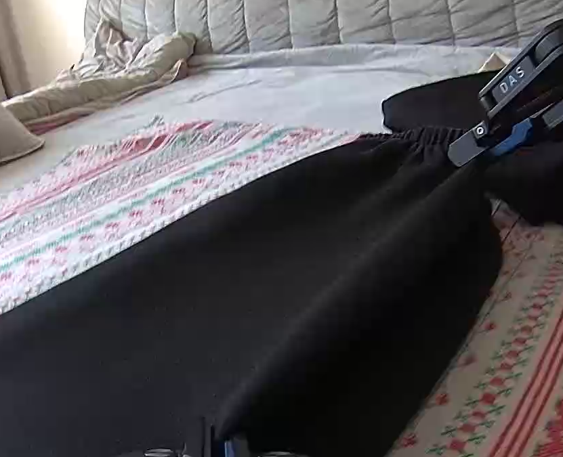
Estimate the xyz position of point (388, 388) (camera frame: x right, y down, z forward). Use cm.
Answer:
(4.3, 6.1, 19.0)

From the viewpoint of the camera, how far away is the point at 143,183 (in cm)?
54.0

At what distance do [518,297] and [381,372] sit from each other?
0.116 metres

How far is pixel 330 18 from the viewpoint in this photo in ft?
3.603

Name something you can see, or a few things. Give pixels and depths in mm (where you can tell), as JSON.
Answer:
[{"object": "black soft-knit pants", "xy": [162, 327]}, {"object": "striped patterned blanket", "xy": [27, 259], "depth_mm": 399}]

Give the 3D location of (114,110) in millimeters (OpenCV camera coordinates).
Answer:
(-368, -277, 1091)

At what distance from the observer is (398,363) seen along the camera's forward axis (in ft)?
0.656

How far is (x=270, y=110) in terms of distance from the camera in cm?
78.8

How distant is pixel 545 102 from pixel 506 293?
0.358 ft

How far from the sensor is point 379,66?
100.9 cm

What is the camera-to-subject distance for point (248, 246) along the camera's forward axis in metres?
0.294

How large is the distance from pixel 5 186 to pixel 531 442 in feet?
2.359

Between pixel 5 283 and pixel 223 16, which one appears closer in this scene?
pixel 5 283

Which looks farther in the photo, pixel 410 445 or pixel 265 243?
pixel 265 243

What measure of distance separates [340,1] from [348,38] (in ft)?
0.297

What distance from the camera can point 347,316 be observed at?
18.5cm

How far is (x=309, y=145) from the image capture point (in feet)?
1.892

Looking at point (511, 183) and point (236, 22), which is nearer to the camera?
point (511, 183)
